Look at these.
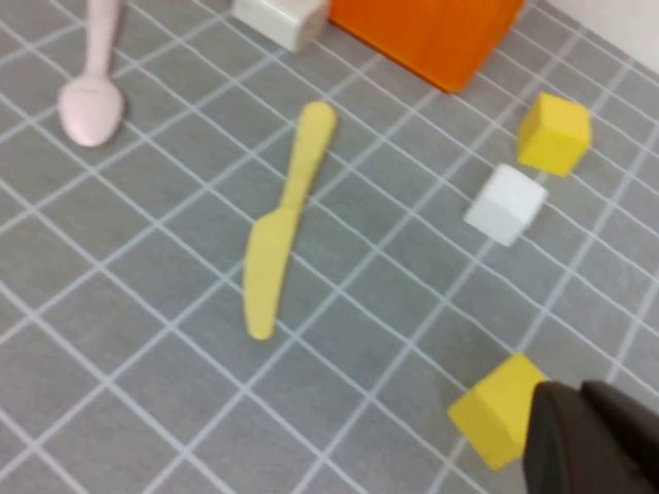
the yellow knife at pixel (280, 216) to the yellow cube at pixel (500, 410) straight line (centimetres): 15.6
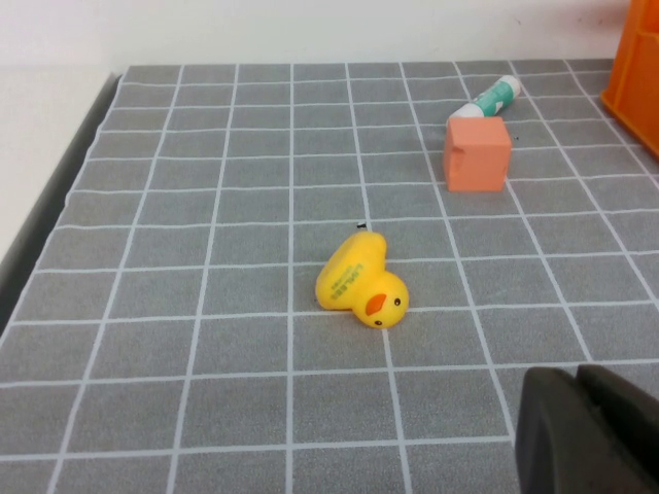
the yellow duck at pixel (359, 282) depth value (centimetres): 31.4
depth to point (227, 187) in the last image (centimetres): 44.2
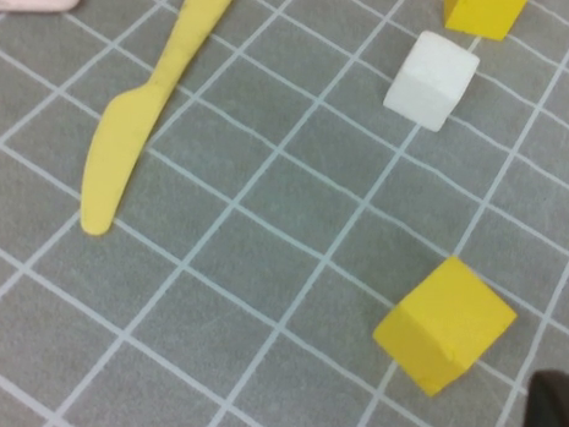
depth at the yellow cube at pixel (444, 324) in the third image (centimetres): 27.9
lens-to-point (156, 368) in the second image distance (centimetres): 31.7
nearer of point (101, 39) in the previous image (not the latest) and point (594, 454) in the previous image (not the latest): point (594, 454) in the previous image (not the latest)
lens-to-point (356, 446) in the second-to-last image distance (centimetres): 28.1
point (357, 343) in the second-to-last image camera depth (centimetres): 32.7
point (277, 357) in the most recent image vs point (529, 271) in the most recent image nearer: point (277, 357) in the most recent image
